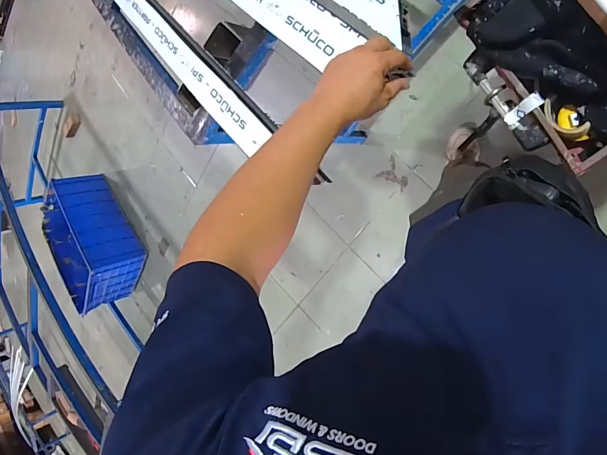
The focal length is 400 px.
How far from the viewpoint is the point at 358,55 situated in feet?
1.531

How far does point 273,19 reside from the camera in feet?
2.019

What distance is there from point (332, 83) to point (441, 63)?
0.993m

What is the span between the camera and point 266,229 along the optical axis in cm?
41.1

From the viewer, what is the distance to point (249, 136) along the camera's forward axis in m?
0.683

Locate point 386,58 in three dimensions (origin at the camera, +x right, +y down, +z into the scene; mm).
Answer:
(99, -211, 457)

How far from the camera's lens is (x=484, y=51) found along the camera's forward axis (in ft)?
1.869

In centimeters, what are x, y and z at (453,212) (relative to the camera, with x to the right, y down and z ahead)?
(21.8, -2.3, 55.4)

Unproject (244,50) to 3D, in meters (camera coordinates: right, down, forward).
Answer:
(-0.121, -0.337, 0.710)

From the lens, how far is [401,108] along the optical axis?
137.2 cm

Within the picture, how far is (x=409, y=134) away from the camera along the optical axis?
1.387m

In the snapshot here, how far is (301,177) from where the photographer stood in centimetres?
43.1

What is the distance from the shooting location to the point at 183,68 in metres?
0.741
